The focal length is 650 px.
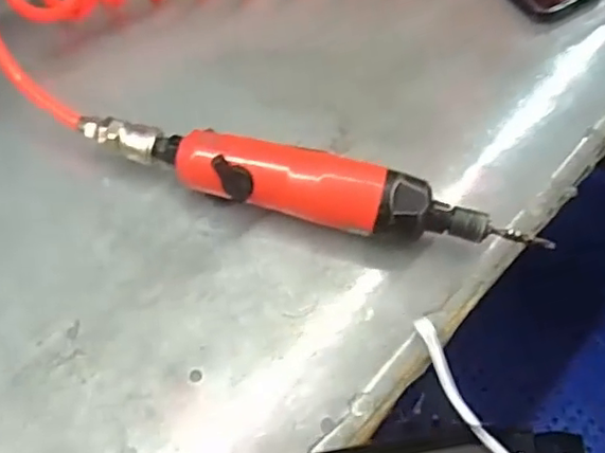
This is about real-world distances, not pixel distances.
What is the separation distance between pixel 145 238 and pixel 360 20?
0.754 feet

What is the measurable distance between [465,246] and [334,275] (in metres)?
0.08

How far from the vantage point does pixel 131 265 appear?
0.38 m

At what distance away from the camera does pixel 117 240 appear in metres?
0.39

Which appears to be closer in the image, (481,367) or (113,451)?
(113,451)

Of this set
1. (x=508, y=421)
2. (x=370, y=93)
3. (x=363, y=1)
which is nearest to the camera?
(x=370, y=93)

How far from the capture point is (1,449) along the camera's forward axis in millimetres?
329

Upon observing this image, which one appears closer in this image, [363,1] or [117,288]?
[117,288]

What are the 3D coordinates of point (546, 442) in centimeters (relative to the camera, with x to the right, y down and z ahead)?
(36.5, 32.5, 96.9)

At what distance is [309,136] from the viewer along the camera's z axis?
435 mm

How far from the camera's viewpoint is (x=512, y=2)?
19.68 inches

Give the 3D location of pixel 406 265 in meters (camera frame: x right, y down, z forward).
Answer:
(0.062, 0.023, 0.389)

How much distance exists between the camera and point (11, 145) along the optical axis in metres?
0.42

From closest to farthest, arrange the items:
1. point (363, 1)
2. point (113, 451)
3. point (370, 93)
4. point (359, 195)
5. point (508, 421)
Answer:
point (113, 451) < point (359, 195) < point (370, 93) < point (363, 1) < point (508, 421)

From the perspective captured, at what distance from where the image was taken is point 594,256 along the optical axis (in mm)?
1119

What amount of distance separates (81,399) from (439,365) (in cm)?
19.2

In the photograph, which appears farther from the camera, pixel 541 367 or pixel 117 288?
pixel 541 367

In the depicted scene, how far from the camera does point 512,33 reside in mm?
473

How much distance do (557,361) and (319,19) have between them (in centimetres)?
88.4

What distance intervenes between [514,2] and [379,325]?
0.952 feet

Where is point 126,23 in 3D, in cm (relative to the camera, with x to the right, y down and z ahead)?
(-13.1, -15.1, 48.0)

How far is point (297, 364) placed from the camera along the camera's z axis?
35.5 centimetres

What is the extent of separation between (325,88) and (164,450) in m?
0.26
